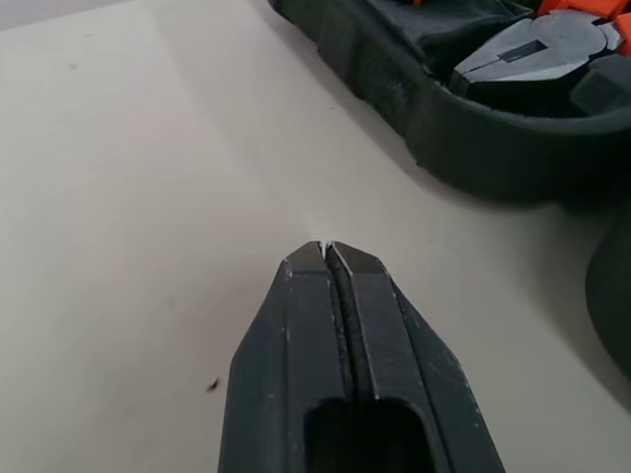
Looking at this photo, what's the depth of the point at <406, 386>? Tell me briefly. The point at <406, 386> is at a depth of 0.061 m.
Looking at this photo, what's the depth of the point at <222, 132>? Tell me briefly. The point at <222, 132> is at a depth of 0.139 m.
Looking at this photo, what's the depth of the point at <558, 298>? Tell me briefly. The point at <558, 298> is at a depth of 0.109 m.
Looking at this photo, what's the depth of the point at <396, 146>? Tell me briefly. The point at <396, 146> is at a depth of 0.142 m.
Looking at this photo, what's the depth of the point at <561, 215>? Tell me briefly. The point at <561, 215> is at a depth of 0.126 m.
Looking at this photo, what's the depth of the point at <404, 127>? Tell me briefly. The point at <404, 127> is at a depth of 0.133 m.
